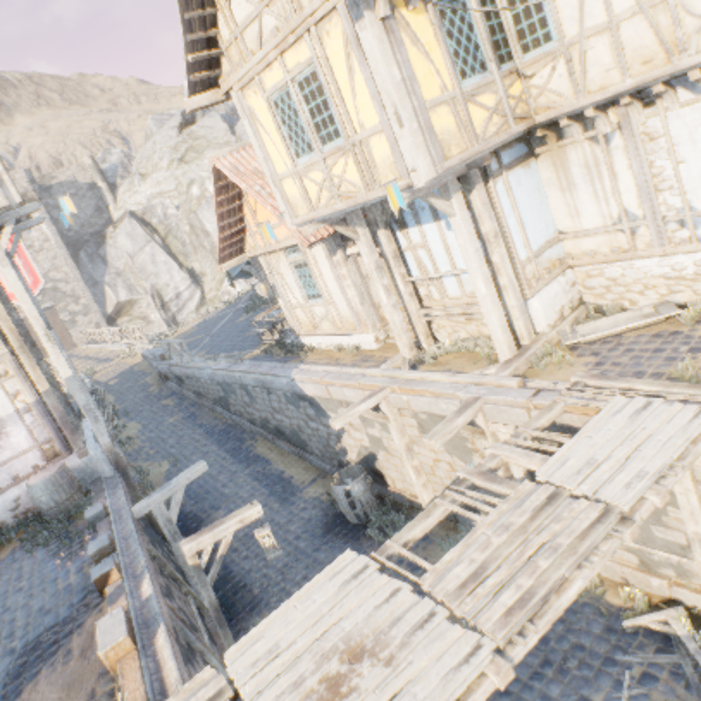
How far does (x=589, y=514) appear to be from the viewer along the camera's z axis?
6.39 metres

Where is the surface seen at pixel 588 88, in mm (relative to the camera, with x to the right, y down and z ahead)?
(3863, -4320, 9232)

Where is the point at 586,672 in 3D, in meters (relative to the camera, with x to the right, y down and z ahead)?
(3.41, 4.70, 8.63)

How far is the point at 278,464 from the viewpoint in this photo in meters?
17.5

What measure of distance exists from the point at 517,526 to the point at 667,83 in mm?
7142

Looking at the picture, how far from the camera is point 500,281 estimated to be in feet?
35.0

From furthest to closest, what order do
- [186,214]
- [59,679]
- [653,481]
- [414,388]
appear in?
[186,214] → [414,388] → [59,679] → [653,481]

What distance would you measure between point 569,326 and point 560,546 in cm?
623

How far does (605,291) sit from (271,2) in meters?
8.20

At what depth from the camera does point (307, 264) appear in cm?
1549

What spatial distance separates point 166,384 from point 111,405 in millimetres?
5776

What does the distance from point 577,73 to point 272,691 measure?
9.86m

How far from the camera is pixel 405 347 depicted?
501 inches

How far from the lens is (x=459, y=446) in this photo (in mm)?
11319

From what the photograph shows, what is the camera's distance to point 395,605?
614 centimetres

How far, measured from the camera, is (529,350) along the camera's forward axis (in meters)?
10.7

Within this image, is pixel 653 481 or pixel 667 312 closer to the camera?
pixel 653 481

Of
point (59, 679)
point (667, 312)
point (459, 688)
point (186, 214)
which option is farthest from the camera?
point (186, 214)

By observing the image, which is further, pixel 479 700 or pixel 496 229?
pixel 496 229

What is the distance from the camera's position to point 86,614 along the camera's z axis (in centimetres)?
868

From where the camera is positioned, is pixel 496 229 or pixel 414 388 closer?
pixel 496 229

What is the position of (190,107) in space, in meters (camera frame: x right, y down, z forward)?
(-3.22, -4.87, 10.57)

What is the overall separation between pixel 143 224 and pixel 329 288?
126 ft
